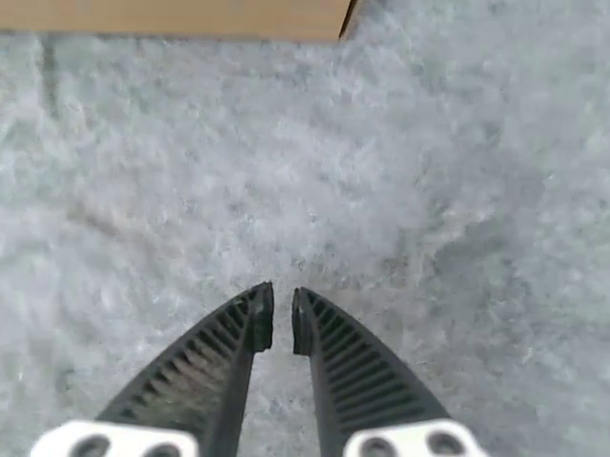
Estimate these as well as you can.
farthest of the spot at <447, 258> and the spot at <93, 432>: the spot at <447, 258>
Euclidean the spot at <93, 432>–the spot at <58, 64>: 156 millimeters
the spot at <521, 437> distance to camera: 157 millimeters
the spot at <441, 98> → the spot at <482, 312> length: 90 millimeters
range to the spot at <344, 181>: 172 millimeters
the spot at <58, 64> z-depth: 172 millimeters
camera-to-spot at <482, 312> distance: 165 millimeters
the spot at <441, 98> depth value: 182 millimeters
